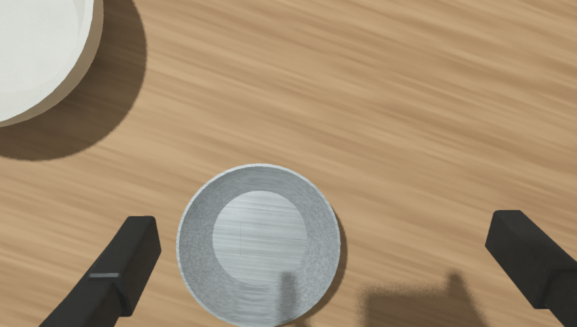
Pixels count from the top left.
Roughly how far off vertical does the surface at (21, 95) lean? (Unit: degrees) 56°.
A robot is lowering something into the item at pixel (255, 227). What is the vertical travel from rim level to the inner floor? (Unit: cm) 2.3cm.
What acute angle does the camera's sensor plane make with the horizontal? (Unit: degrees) 4°.
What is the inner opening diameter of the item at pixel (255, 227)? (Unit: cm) 8.5cm.
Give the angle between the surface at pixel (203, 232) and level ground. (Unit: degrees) 55°.
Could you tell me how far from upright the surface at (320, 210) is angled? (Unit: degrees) 31°.
